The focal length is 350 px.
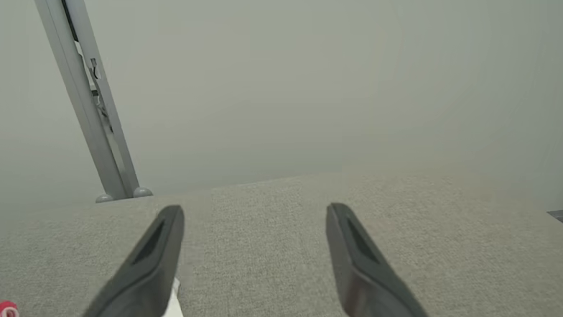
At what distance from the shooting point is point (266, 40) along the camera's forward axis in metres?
0.627

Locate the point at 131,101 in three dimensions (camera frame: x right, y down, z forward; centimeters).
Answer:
(-27.9, -10.6, 64.2)

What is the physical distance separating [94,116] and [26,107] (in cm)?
11.9

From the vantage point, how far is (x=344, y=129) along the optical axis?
27.90 inches

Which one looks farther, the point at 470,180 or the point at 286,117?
the point at 286,117

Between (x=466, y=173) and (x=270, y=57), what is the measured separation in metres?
0.371

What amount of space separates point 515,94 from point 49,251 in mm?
802

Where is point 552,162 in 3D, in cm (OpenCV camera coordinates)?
(57.1, 1.0, 78.7)

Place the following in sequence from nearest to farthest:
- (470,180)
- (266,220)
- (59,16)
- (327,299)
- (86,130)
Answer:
(327,299) → (266,220) → (470,180) → (59,16) → (86,130)

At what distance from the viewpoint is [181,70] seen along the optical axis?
630mm

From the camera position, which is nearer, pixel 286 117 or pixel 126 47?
pixel 126 47

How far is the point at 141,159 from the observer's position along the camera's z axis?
69.1cm

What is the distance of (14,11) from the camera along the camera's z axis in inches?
21.64

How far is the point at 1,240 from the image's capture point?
0.344 meters

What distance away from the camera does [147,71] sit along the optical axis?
0.624m

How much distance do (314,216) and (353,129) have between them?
15.52 inches

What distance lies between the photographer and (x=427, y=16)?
2.098 ft

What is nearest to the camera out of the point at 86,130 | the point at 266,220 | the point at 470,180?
the point at 266,220

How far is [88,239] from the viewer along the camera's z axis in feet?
1.083

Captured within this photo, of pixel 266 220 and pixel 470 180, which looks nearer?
pixel 266 220

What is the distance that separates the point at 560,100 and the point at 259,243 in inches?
28.41

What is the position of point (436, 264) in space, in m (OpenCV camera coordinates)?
(0.120, 0.083, 0.280)

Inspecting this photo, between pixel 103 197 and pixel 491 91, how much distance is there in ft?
2.591
